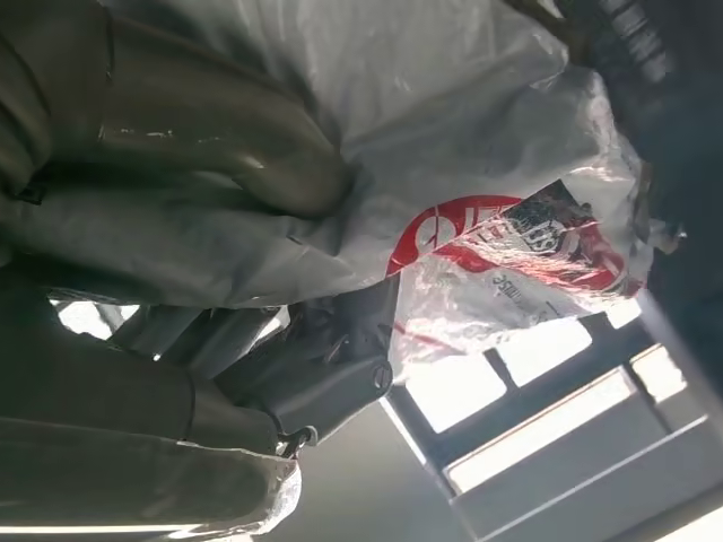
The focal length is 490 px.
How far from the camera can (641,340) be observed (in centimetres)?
167.0

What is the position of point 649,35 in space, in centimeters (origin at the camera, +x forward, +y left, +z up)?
(27.2, -15.8, 13.0)

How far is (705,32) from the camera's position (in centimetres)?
26.8

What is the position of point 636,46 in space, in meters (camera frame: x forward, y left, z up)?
(0.273, -0.152, 0.124)

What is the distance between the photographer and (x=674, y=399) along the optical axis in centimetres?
160.4

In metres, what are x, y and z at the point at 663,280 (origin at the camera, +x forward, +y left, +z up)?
(0.279, -0.171, -0.005)

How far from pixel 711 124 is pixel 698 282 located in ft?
0.286

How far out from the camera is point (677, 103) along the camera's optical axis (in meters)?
0.273

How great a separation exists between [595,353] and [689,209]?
1.570 metres

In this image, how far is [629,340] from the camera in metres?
1.677

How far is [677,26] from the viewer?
0.270 metres

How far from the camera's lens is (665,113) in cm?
27.4

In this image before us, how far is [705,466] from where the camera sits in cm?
136.6

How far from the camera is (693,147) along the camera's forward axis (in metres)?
0.273
